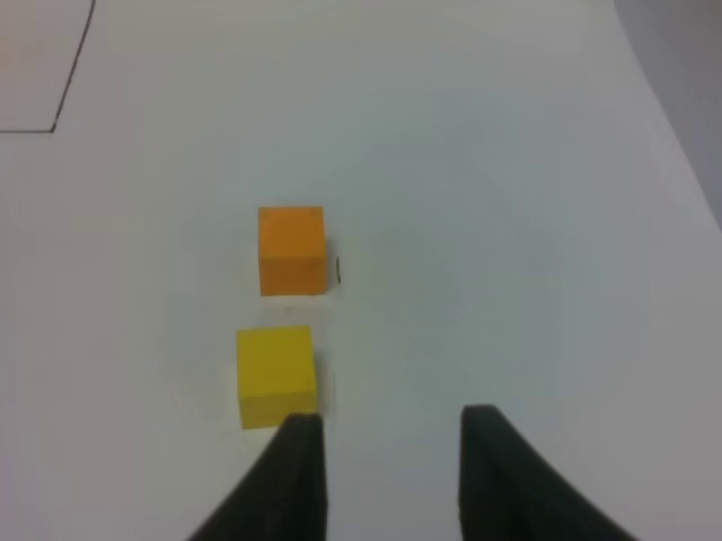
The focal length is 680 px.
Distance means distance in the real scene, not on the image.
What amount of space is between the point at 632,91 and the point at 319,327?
36.0cm

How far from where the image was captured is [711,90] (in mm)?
518

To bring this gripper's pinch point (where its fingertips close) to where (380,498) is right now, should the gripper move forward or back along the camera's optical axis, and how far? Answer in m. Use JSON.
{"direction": "forward", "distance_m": 0.226}

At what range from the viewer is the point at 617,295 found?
0.44m

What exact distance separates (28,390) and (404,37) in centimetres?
42.4

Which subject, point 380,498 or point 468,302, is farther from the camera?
point 468,302

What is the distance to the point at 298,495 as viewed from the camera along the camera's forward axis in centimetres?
8.9

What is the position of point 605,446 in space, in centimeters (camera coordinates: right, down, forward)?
(13.4, 9.4, 37.3)

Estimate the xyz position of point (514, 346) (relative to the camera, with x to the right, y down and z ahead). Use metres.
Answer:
(0.094, 0.043, 0.410)

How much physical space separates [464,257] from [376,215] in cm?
6.7

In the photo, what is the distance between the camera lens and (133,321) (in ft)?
1.31

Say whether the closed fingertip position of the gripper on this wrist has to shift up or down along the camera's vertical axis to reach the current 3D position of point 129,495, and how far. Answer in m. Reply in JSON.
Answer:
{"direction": "down", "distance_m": 0.078}

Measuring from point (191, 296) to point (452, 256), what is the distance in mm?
171

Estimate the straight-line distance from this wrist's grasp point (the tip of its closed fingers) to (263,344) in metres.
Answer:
0.24

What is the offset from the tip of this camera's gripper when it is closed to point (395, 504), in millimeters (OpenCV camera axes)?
(14, 85, 224)

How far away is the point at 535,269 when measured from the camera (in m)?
0.45

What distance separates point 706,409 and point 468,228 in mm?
181

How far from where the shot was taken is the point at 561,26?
2.102ft

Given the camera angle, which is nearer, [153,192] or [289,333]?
[289,333]

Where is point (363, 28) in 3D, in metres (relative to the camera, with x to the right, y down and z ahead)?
(0.005, -0.220, 0.610)

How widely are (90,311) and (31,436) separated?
0.08 meters

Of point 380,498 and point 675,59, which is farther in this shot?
point 675,59

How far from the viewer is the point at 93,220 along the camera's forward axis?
17.46 inches

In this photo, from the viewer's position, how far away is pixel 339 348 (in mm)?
400

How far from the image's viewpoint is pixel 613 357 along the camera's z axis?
0.41m

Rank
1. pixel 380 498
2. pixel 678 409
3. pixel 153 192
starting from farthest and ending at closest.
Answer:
pixel 153 192
pixel 678 409
pixel 380 498

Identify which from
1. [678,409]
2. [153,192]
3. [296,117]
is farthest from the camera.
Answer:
[296,117]
